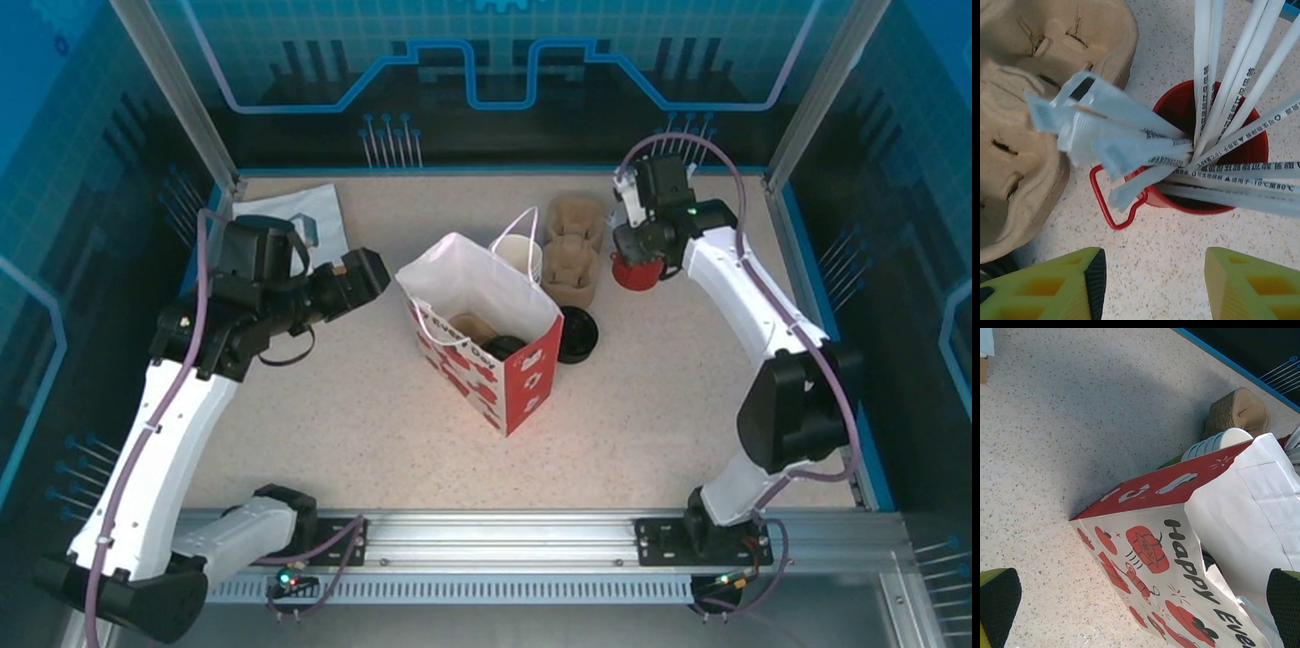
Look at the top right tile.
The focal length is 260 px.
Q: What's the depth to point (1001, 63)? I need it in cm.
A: From the viewpoint of this photo, point (1001, 63) is 19.0 centimetres away.
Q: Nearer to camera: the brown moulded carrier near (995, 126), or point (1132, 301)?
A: When the brown moulded carrier near (995, 126) and point (1132, 301) are compared by distance to the camera, the closer is the brown moulded carrier near (995, 126).
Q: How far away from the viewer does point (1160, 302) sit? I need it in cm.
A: The distance from the camera to point (1160, 302) is 26.9 centimetres.
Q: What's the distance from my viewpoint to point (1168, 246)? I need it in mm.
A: Point (1168, 246) is at a depth of 279 millimetres.
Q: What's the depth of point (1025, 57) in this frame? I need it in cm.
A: Point (1025, 57) lies at roughly 21.2 centimetres from the camera.
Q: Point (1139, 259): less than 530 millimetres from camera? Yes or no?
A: Yes
